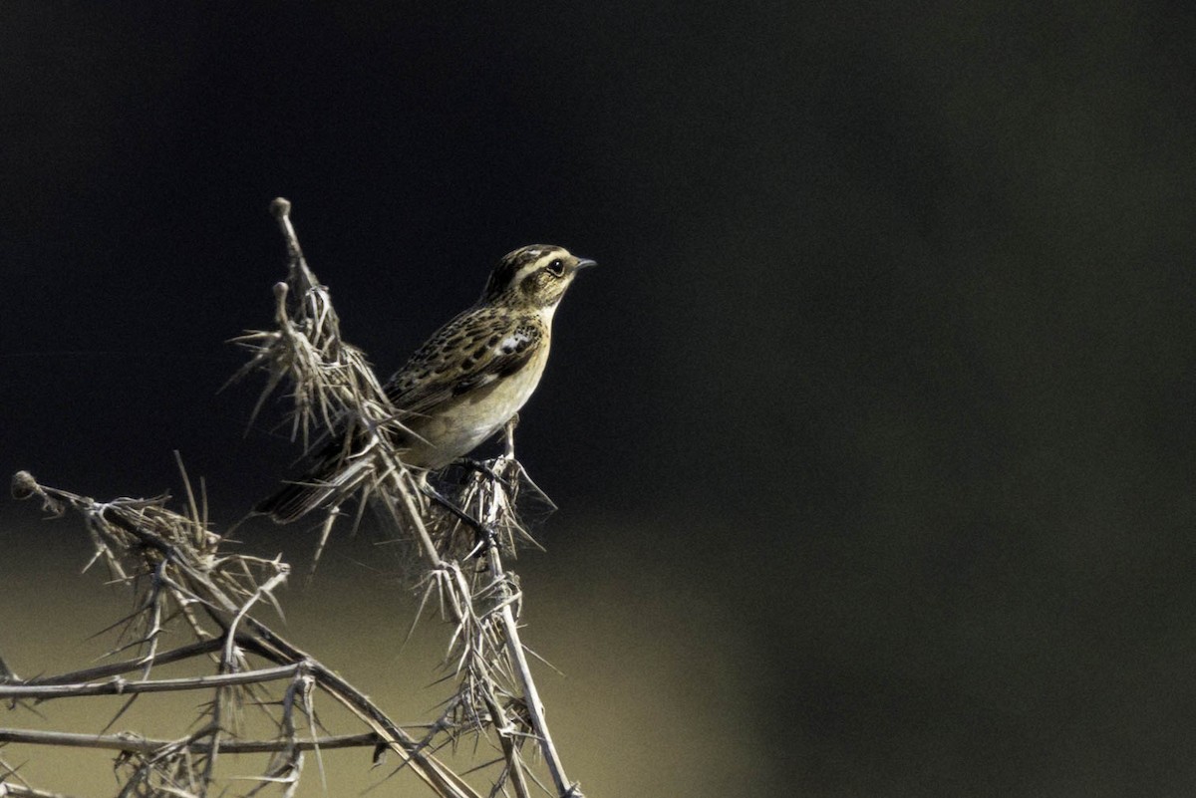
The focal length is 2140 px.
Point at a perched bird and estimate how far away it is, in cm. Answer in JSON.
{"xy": [459, 377], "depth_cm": 64.7}
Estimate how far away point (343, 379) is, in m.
0.421
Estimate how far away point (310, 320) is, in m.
0.416
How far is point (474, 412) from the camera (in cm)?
64.6
